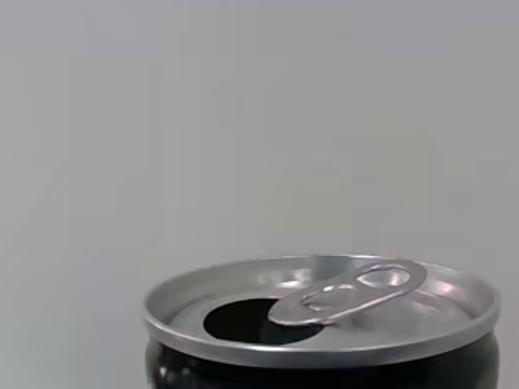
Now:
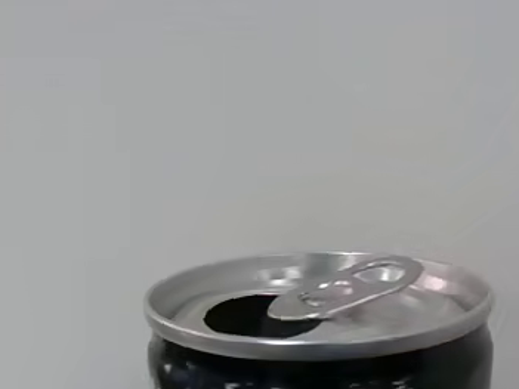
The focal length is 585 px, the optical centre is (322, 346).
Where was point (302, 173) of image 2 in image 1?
[28, 142]
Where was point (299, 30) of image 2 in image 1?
[13, 56]
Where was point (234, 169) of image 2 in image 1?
out of view
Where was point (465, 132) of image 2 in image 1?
[95, 110]
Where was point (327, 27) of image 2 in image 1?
[25, 53]
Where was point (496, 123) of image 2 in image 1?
[107, 104]
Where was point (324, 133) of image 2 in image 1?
[34, 117]
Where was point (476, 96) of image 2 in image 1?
[96, 89]
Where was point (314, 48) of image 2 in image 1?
[21, 66]
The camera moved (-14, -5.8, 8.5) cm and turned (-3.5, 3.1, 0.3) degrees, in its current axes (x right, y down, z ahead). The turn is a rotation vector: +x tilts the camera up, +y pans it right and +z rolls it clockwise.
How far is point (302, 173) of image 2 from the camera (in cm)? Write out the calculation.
In image 1: (28, 142)
Lens distortion: small
Without the rotation = (28, 142) rotated by (3.5, -3.1, -0.3) degrees = (-22, 96)
Shift in x = -22 − 302 = -324 px
Pixels from centre = -22 − 322 = -344 px
Depth = (focal length × move right − pixels from centre × move ahead) / shift = (585 × (-14) − (-344) × 8.5) / (-324) = (-8190 − (-2924)) / (-324) = -5266 / (-324) = 16.3 cm
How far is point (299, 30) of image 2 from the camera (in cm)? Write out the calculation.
In image 1: (13, 56)
Lens distortion: too large to triangulate
Depth by eye ≈ 14.5 cm
